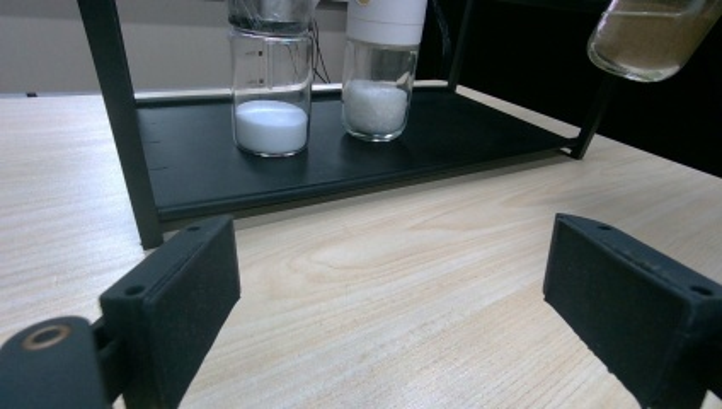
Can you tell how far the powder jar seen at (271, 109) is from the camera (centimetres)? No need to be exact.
Approximately 26 cm
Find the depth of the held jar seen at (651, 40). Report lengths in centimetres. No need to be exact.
Approximately 23 cm
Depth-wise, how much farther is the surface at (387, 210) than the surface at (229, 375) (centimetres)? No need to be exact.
Approximately 11 cm
